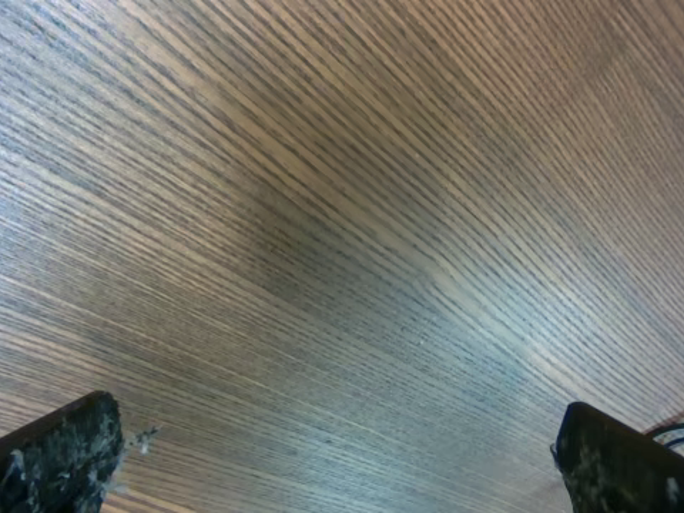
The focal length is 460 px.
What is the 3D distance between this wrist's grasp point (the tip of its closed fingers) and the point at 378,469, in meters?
0.11

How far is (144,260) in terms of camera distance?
5.21 inches

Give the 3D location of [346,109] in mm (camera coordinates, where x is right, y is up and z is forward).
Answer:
(1, 41, 129)

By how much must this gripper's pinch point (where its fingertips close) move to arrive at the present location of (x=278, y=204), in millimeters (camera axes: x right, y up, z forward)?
(-18, 49, 40)

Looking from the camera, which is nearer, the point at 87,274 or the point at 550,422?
the point at 87,274

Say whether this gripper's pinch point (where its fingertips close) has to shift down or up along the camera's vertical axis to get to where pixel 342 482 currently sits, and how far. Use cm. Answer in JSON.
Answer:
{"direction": "down", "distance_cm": 5.9}

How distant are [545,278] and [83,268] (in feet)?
0.51

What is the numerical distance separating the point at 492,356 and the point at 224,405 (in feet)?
0.34

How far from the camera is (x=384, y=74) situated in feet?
0.42

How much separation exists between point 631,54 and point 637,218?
60mm

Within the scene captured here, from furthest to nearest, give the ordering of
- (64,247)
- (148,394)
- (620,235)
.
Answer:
(620,235), (148,394), (64,247)

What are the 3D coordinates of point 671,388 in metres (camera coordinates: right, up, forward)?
(0.159, -0.064, 0.220)

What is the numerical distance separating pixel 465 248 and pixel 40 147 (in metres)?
0.13

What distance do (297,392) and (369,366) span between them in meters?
0.03

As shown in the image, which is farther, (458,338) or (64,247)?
(458,338)

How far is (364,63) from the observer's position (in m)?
0.12

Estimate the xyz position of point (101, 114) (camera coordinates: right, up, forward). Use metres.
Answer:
(-0.060, 0.035, 0.115)

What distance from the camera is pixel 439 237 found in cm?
15.3

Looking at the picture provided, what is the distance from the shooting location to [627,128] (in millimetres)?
154

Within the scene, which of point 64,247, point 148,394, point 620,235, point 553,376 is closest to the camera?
point 64,247

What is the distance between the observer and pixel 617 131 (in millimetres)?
153

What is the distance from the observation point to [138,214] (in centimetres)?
12.7

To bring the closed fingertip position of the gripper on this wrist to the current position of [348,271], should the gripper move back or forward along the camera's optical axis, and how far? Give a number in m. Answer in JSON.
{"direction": "forward", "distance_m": 0.055}

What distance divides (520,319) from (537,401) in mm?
47

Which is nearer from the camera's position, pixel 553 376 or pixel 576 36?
pixel 576 36

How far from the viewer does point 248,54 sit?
0.386 feet

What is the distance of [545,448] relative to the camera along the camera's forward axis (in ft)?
0.70
